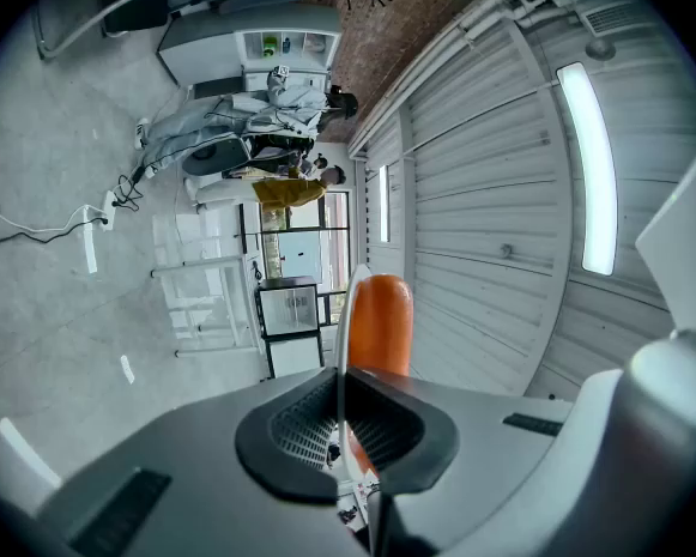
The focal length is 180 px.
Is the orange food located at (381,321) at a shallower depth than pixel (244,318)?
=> yes
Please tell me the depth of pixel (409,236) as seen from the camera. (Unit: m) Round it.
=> 2.49 metres
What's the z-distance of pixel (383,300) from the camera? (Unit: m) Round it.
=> 0.12 metres
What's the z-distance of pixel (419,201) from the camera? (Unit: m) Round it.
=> 2.36 metres
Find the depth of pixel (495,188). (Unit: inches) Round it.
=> 52 inches
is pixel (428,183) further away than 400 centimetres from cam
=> no
